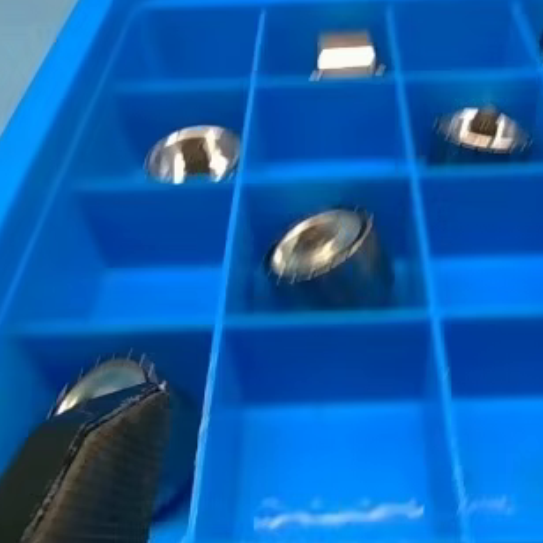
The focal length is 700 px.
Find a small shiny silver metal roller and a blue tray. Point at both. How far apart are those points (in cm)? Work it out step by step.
Small shiny silver metal roller: at (328, 261), depth ≈ 19.5 cm
Blue tray: at (415, 503), depth ≈ 18.1 cm
Gap in the image plane ≈ 6.7 cm
Depth gap = 19.5 − 18.1 = 1.4 cm
Total distance = √(gap in the image plane² + depth gap²) = √(6.7² + 1.4²) = 6.8 cm
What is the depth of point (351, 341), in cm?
18.1
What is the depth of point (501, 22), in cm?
26.9
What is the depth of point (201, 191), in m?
0.21
